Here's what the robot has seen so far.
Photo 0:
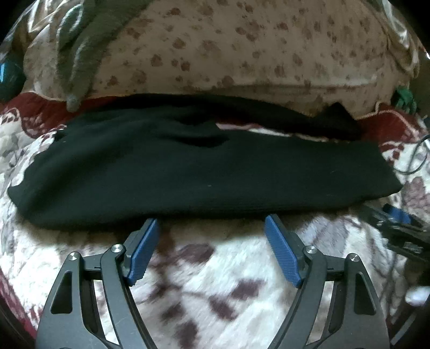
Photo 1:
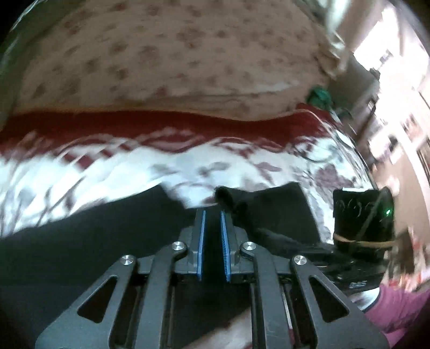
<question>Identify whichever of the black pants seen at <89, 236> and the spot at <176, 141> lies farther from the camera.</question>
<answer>the spot at <176, 141></answer>
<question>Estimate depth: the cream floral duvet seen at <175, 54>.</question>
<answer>26.4cm</answer>
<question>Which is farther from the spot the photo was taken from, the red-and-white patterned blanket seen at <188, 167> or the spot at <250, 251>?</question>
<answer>the red-and-white patterned blanket seen at <188, 167></answer>
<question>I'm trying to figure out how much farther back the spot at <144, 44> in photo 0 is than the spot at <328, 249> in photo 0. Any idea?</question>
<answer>15.0cm</answer>
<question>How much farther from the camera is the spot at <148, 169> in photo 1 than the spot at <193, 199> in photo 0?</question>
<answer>7.8cm</answer>
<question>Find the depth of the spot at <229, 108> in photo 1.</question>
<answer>40.2cm</answer>
